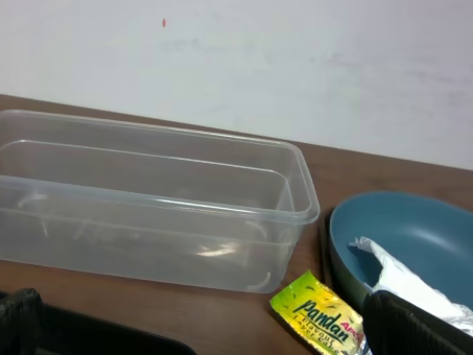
- fingertips—the large dark blue bowl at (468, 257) distance?
[a] 1.008 metres [b] 0.618 metres [c] 0.232 metres [d] 0.378 metres
- d
- What distance along the pointing axis separates the jaws from the snack wrapper?
[a] 0.127 metres [b] 0.222 metres
- a
- how much left or right till im lined up with the snack wrapper
[a] left 0.088 metres [b] right 0.088 metres
- b
- State the up/down offset of the snack wrapper from the gripper's pointing line in the gripper's own frame.
[a] up 0.135 metres [b] down 0.135 metres
- b
